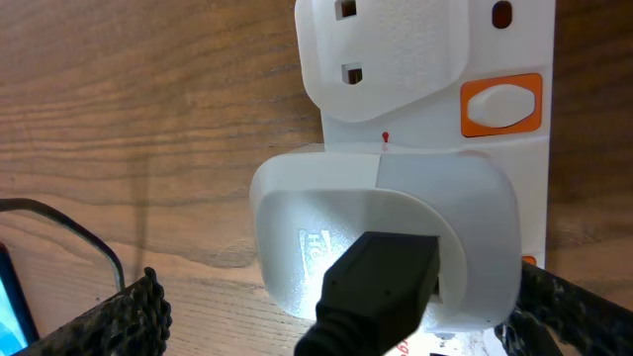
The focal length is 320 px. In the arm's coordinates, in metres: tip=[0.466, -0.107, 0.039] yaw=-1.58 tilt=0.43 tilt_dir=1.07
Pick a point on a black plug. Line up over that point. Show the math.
Black plug: pixel (381, 278)
Where the gripper would land: (312, 294)
Error right in the picture ≈ 0.025 m
Error up in the picture ≈ 0.027 m
Picture right, in the arm's axes = (cos(yaw), sin(yaw)) = (cos(-1.58), sin(-1.58)) = (-0.009, -1.000)
Picture up, in the arm's axes = (-sin(yaw), cos(yaw)) = (1.000, -0.009)
Move = error right × picture right + error up × picture up = 0.025 × (-0.009, -1.000) + 0.027 × (1.000, -0.009) = (0.027, -0.025) m
New position = tip + move = (0.466, -0.107) + (0.027, -0.025) = (0.493, -0.132) m
Length of the move = √(0.027² + (-0.025)²) = 0.037 m
Lined up before moving (within 0.02 m)? 0.037 ≥ 0.02, so no
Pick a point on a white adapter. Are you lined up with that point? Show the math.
White adapter: pixel (427, 69)
Where the gripper would land: (312, 294)
Error right in the picture ≈ 0.025 m
Error up in the picture ≈ 0.064 m
Picture right, in the arm's axes = (cos(yaw), sin(yaw)) = (cos(-1.58), sin(-1.58)) = (-0.009, -1.000)
Picture up, in the arm's axes = (-sin(yaw), cos(yaw)) = (1.000, -0.009)
Move = error right × picture right + error up × picture up = 0.025 × (-0.009, -1.000) + 0.064 × (1.000, -0.009) = (0.064, -0.026) m
New position = tip + move = (0.466, -0.107) + (0.064, -0.026) = (0.530, -0.133) m
Length of the move = √(0.064² + (-0.026)²) = 0.069 m
Lined up (within 0.02 m)? 0.069 ≥ 0.02, so no
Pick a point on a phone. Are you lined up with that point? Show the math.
Phone: pixel (18, 331)
Where the gripper would land: (312, 294)
Error right in the picture ≈ -0.306 m
Error up in the picture ≈ -0.147 m
Picture right, in the arm's axes = (cos(yaw), sin(yaw)) = (cos(-1.58), sin(-1.58)) = (-0.009, -1.000)
Picture up, in the arm's axes = (-sin(yaw), cos(yaw)) = (1.000, -0.009)
Move = error right × picture right + error up × picture up = -0.306 × (-0.009, -1.000) + (-0.147) × (1.000, -0.009) = (-0.144, 0.307) m
New position = tip + move = (0.466, -0.107) + (-0.144, 0.307) = (0.322, 0.200) m
Length of the move = √((-0.144)² + 0.307²) = 0.339 m
Lined up (within 0.02 m)? 0.339 ≥ 0.02, so no
